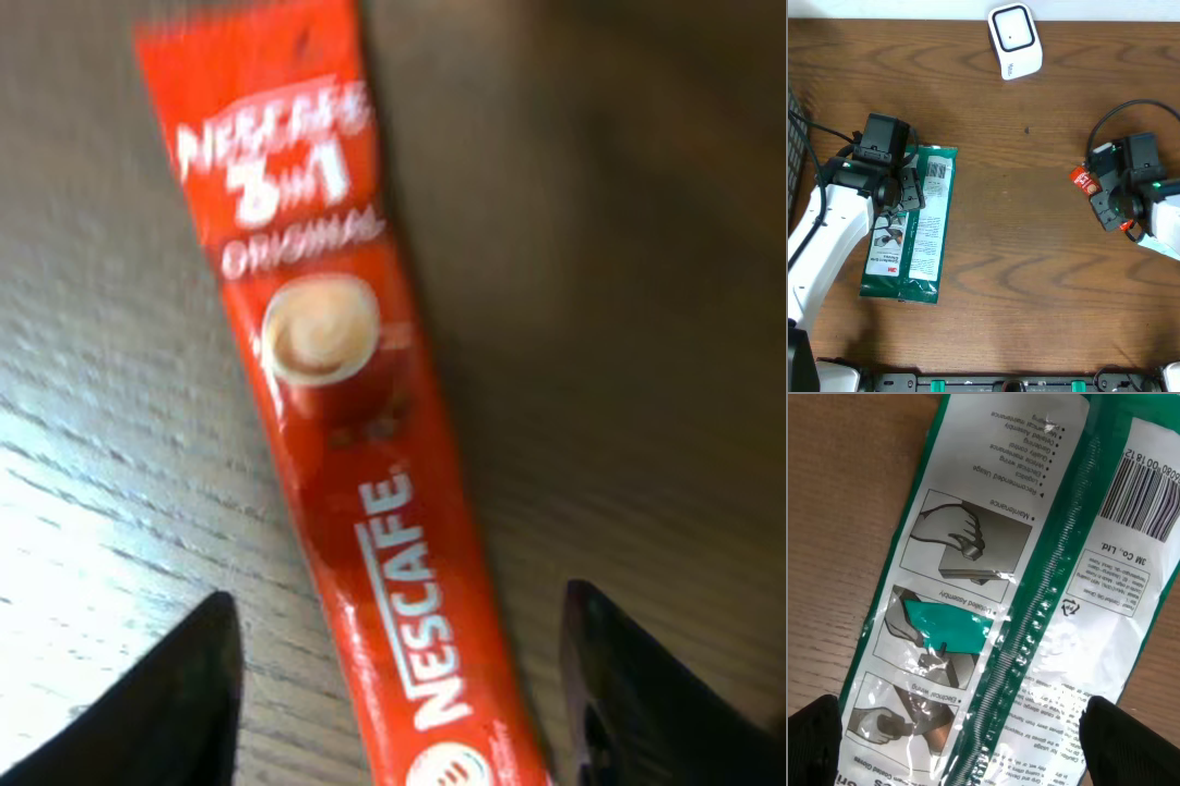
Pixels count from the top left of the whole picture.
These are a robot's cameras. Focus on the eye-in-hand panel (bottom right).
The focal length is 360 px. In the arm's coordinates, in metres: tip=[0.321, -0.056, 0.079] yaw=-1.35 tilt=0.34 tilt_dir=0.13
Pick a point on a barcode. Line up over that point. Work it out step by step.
Barcode: pixel (1152, 497)
Going straight down, the gripper lands at: (951, 641)
Error right in the image: about 0.088 m
Error up in the image: about 0.067 m
Image right, in the arm's axes = (cos(yaw), sin(yaw)) = (cos(-1.35), sin(-1.35)) = (0.219, -0.976)
Image up, in the arm's axes = (-sin(yaw), cos(yaw)) = (0.976, 0.219)
Move = error right * image right + error up * image up = 0.088 * (0.219, -0.976) + 0.067 * (0.976, 0.219) = (0.085, -0.071) m
Goal = tip + move = (0.321, -0.056) + (0.085, -0.071) = (0.406, -0.127) m
Length of the move = sqrt(0.085^2 + (-0.071)^2) = 0.111 m
Already lined up (within 0.02 m)? 0.111 >= 0.02, so no
